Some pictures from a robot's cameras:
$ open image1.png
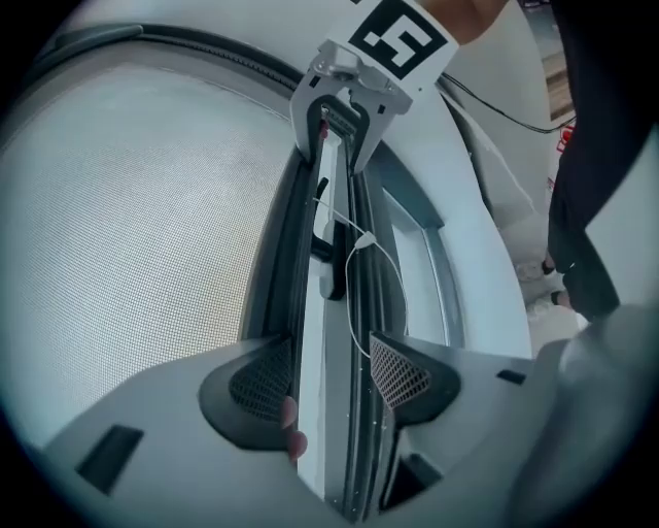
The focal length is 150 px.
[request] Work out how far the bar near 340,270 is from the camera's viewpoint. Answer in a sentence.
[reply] That's 154 millimeters.
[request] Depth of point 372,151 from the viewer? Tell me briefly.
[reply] 157 millimeters from the camera.
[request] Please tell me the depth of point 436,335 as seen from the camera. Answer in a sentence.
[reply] It's about 521 millimeters away.
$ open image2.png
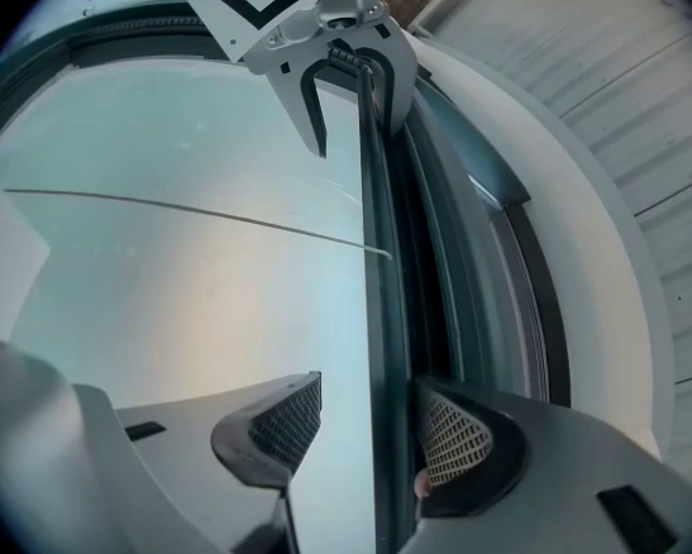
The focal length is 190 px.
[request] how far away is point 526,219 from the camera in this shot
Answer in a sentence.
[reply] The depth is 544 millimeters.
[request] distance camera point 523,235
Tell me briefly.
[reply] Maybe 543 millimeters.
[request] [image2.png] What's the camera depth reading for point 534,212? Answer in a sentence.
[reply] I'd say 521 millimeters.
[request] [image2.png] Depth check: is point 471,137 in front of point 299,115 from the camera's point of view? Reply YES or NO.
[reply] NO
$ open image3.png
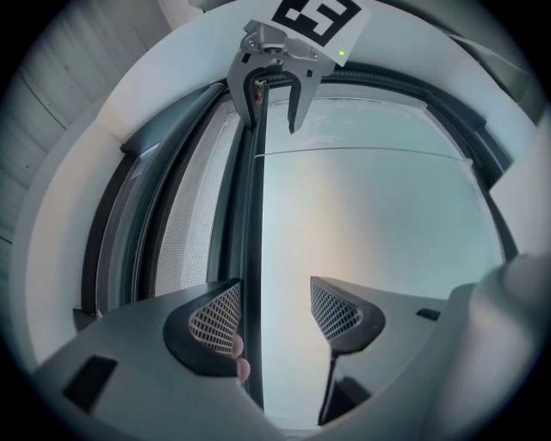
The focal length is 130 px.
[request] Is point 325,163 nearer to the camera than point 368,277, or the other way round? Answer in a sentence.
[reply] It looks like point 368,277 is nearer.
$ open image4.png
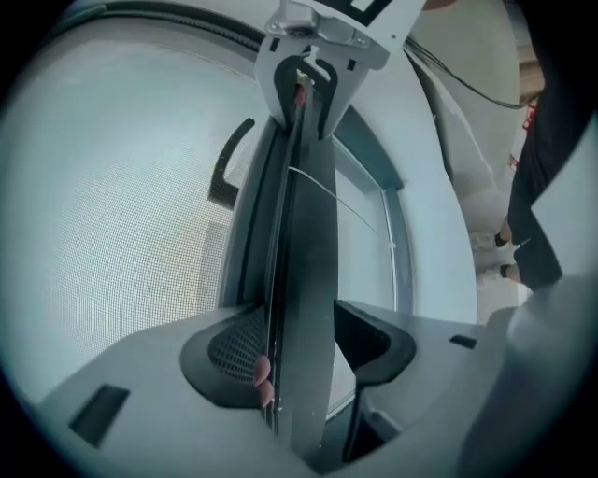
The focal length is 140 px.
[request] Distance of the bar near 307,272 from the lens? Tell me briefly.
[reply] Estimated at 113 millimeters.
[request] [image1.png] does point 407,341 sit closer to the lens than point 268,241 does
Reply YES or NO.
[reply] YES
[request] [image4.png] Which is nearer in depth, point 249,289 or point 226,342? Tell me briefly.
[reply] Point 226,342, by the look of it.
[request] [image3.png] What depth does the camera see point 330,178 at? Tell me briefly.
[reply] 211 millimeters.
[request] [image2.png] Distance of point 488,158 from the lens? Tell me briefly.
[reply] Around 436 millimeters.
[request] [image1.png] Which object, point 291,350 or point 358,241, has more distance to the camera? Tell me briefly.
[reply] point 358,241
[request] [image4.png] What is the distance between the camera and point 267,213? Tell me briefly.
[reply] Looks like 110 millimeters.
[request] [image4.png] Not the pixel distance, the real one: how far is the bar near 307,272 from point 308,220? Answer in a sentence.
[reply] They're about 44 millimeters apart.
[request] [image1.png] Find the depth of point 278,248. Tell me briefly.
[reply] Approximately 104 millimeters.
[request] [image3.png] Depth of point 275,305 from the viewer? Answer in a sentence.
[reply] I'd estimate 152 millimeters.
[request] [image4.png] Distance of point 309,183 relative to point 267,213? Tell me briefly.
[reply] About 52 millimeters, straight-line.
